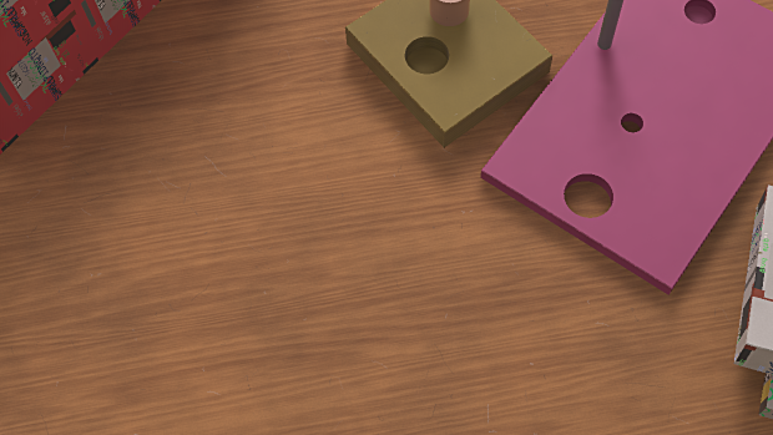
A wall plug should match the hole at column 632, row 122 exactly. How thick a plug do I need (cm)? 1.3
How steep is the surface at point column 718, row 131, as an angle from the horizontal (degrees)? 0
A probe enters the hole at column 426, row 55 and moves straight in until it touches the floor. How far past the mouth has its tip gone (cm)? 1.1
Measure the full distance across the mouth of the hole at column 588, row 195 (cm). 2.7
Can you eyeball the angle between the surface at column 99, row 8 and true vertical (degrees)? 0
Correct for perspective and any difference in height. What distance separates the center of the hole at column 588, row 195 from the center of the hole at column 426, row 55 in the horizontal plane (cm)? 12.3
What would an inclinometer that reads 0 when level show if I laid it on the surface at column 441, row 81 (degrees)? 0
